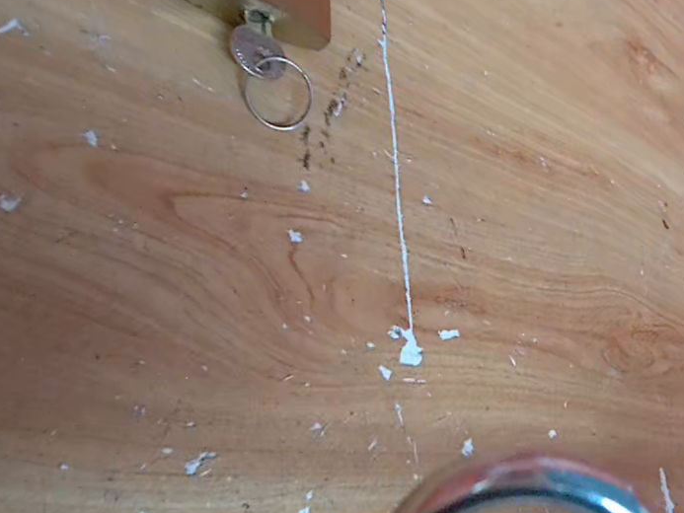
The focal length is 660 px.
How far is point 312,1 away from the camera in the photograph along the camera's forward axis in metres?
0.254

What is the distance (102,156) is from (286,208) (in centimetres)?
5.6

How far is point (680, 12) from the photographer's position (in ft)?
1.481

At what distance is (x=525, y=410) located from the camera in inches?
10.91

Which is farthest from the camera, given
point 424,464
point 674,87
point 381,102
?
point 674,87

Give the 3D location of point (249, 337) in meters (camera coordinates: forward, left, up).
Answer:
(0.225, 0.026, -0.024)

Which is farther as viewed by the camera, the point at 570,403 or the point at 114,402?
the point at 570,403

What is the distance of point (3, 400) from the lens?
0.623 ft

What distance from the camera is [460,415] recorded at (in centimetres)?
25.9

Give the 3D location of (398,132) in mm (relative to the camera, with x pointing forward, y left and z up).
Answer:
(279, -26, 48)

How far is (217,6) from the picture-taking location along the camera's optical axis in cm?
24.3

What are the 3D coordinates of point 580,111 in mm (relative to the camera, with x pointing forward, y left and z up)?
(352, -134, 76)

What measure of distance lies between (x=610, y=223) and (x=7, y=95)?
27.0 cm

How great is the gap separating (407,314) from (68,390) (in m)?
0.113

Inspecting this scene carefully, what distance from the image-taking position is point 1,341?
0.193 meters

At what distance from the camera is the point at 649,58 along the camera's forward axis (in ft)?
1.350

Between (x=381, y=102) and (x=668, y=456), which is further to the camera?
(x=668, y=456)

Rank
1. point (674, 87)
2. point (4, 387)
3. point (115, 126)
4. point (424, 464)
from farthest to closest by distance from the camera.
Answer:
point (674, 87) → point (424, 464) → point (115, 126) → point (4, 387)

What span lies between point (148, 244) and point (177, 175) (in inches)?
0.91

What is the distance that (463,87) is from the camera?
306 millimetres

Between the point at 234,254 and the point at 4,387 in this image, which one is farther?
the point at 234,254

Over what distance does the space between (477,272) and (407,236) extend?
3.8cm

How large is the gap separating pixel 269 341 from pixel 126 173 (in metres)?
0.063
